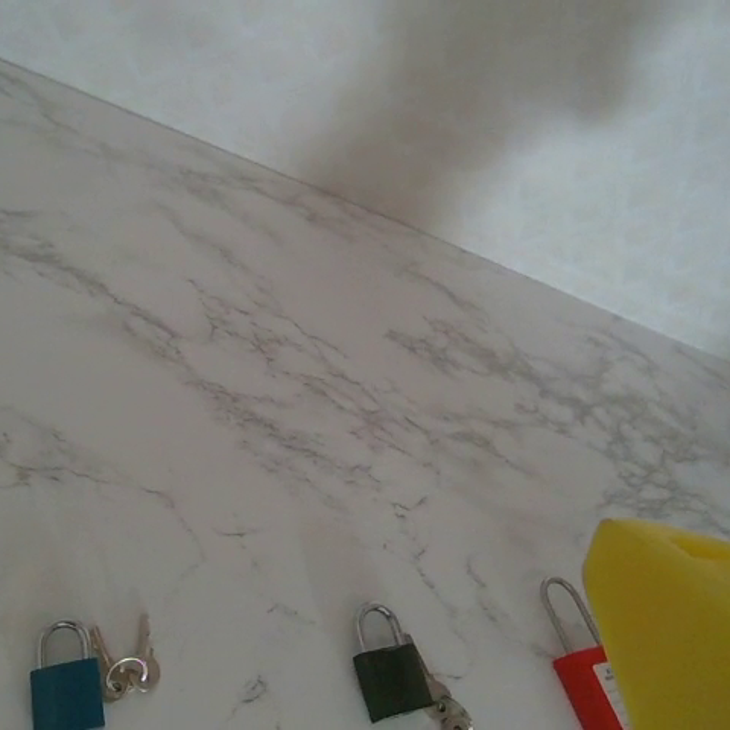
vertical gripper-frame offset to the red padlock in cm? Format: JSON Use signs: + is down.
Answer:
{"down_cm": 22.2}
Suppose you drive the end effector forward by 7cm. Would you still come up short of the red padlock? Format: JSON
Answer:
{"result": true}
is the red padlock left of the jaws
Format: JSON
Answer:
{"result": false}
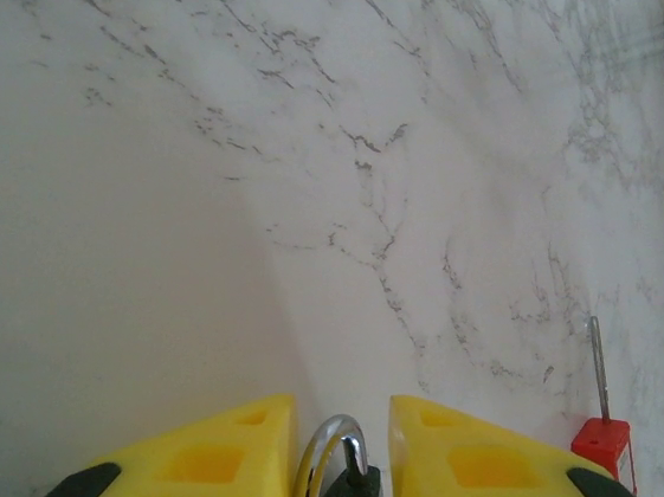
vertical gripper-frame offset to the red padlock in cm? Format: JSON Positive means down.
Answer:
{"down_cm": 12.5}
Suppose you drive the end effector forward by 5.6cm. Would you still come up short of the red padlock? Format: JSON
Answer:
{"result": true}
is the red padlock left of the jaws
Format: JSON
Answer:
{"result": false}
